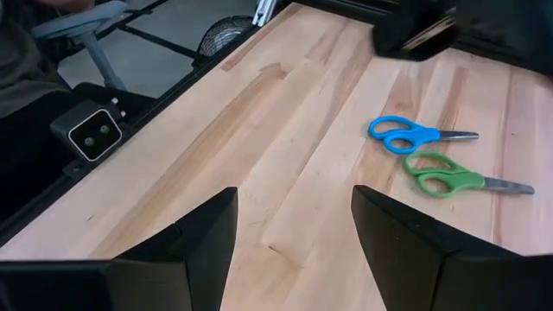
### Pulling the blue scissors @ (419, 135) toward the side edge of the photo it's closest to: left or right?
Right

### Would pulling the green scissors @ (461, 180) to the right bring it closer to the centre of the photo?
No

